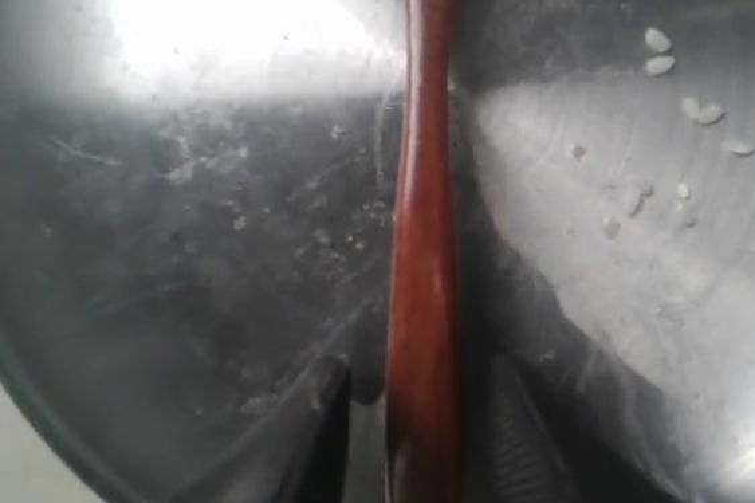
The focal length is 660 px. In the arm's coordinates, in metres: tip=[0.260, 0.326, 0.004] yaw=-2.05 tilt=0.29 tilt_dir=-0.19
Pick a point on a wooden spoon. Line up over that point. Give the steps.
Wooden spoon: at (424, 456)
Going straight down, the gripper lands at: (424, 404)
Offset right in the image: about 0.000 m
Offset up in the image: about -0.007 m
Image right, in the arm's axes = (cos(yaw), sin(yaw)) = (cos(-2.05), sin(-2.05)) = (-0.461, -0.887)
Image up, in the arm's axes = (-sin(yaw), cos(yaw)) = (0.887, -0.461)
Move = offset right * image right + offset up * image up = 0.000 * (-0.461, -0.887) + (-0.007) * (0.887, -0.461) = (-0.006, 0.003) m
Target = tip + move = (0.260, 0.326) + (-0.006, 0.003) = (0.254, 0.329) m
Distance to move = sqrt((-0.006)^2 + 0.003^2) = 0.007 m
Lined up before the move (within 0.02 m)? 0.007 < 0.02, so yes
